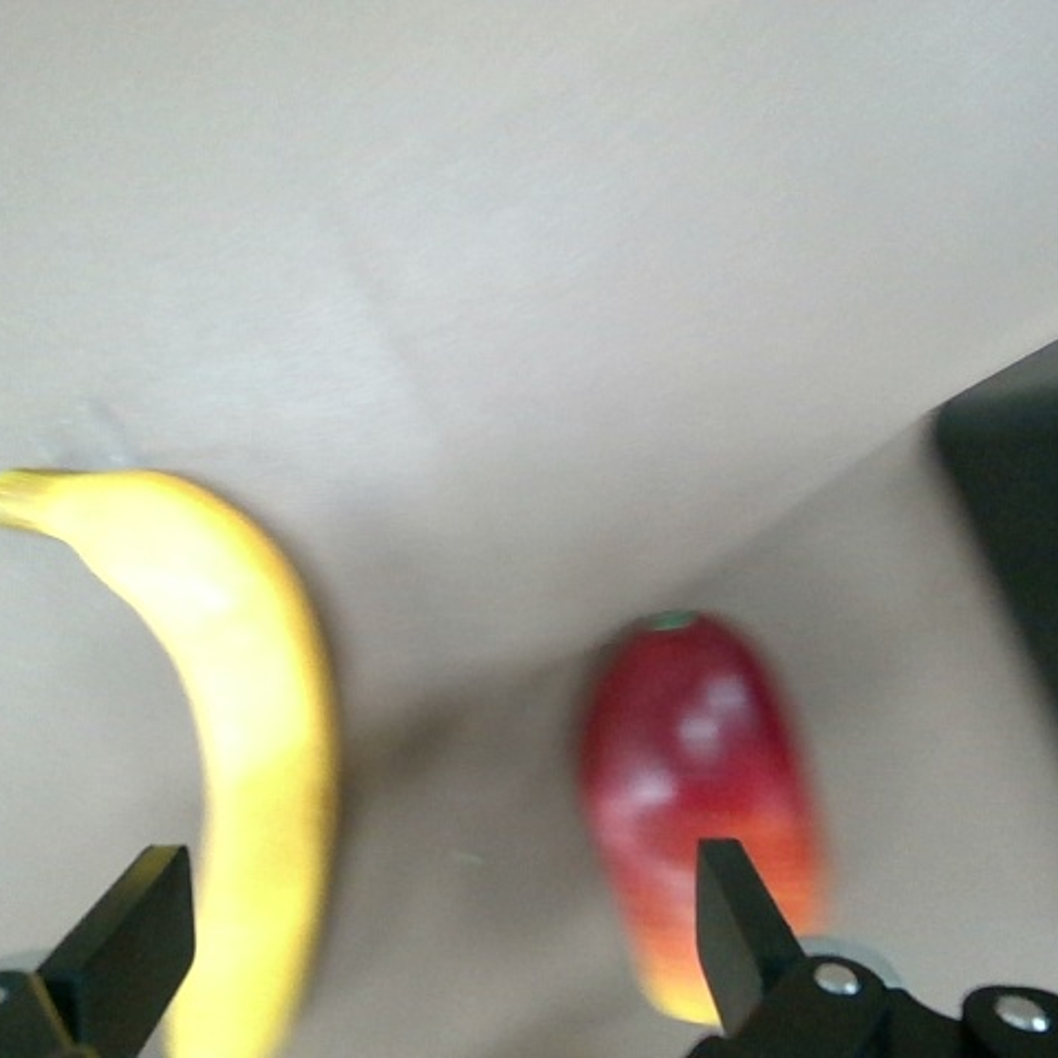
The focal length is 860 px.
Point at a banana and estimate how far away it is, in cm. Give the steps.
Location: (210, 583)
Edges: (114, 473), (299, 999)
Span in pixels = sqrt((299 - 114)^2 + (999 - 473)^2) = 558 px
Real span ≈ 16.3 cm
Depth = focal length * real span / span in pixels = 860 * 16.3 / 558 = 25.1 cm
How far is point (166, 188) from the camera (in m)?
0.25
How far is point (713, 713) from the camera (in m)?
0.23
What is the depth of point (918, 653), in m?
0.29
